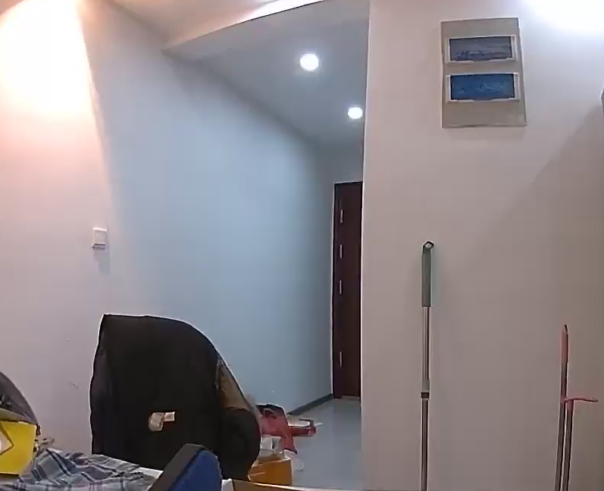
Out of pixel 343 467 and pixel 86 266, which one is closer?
pixel 86 266

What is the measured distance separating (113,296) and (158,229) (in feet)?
1.60

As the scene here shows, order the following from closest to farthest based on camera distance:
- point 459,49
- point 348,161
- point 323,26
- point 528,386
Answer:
1. point 528,386
2. point 459,49
3. point 323,26
4. point 348,161

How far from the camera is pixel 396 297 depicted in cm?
170.0

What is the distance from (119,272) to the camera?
2267mm

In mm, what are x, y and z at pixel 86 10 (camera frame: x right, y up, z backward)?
(-1153, 1197, -1971)

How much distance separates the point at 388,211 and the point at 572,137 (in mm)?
761

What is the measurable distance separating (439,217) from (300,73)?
1837 mm

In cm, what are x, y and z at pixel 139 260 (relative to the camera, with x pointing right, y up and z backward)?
(-88.3, -5.4, -240.6)

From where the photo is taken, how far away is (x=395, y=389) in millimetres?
1645

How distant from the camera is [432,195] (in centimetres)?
169.8

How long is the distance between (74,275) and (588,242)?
215.1cm

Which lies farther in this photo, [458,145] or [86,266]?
[86,266]

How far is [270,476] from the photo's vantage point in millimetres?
2178

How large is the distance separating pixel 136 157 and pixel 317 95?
1.56m

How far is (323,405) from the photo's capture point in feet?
13.75

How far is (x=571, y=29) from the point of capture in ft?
5.00

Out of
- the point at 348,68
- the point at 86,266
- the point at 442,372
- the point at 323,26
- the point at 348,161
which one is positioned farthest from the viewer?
the point at 348,161

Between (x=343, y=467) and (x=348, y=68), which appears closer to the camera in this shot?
(x=343, y=467)

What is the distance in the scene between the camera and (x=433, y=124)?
173.6 cm

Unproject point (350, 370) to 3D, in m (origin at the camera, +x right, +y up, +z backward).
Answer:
(0.463, -1.234, -4.472)

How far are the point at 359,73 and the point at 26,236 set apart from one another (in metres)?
2.25

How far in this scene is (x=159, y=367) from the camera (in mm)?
1545
